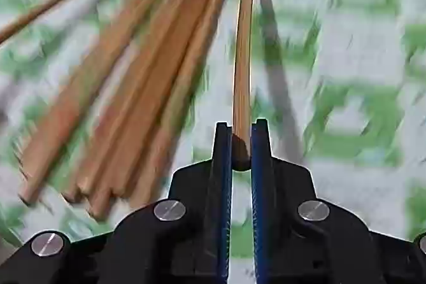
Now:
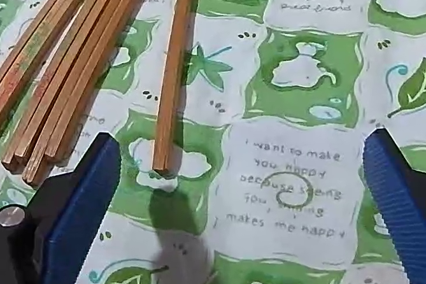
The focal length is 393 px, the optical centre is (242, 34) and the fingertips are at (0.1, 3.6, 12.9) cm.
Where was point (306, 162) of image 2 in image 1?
[360, 197]
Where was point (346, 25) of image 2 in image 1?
[386, 78]
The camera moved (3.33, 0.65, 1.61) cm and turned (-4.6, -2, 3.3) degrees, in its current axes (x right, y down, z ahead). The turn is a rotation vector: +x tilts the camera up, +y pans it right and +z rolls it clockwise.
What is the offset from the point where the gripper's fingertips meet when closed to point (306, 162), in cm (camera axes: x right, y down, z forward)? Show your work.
In image 1: (360, 197)
Lens distortion: too large to triangulate
Depth by eye: about 12.9 cm
Right of the camera: about 2.2 cm
Down from the camera: about 4.4 cm
From the fingertips = (right, down, depth) - fingertips = (2.2, 4.4, 12.9) - (0.1, 3.6, 12.9) = (2.1, 0.8, 0.0) cm
Between the fingers? maybe
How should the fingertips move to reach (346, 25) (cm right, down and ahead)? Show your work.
In image 1: (386, 78)
Lens distortion: too large to triangulate
Depth by eye: about 16.6 cm
Right of the camera = (x - centre x) * depth / focal length = (346 - 242) * 16.6 / 393 = 4.4 cm
Down from the camera = (y - centre y) * depth / focal length = (25 - 34) * 16.6 / 393 = -0.4 cm
From the fingertips = (right, down, depth) - fingertips = (4.4, -0.4, 16.6) - (0.1, 3.6, 12.9) = (4.3, -4.0, 3.7) cm
Between the fingers? no
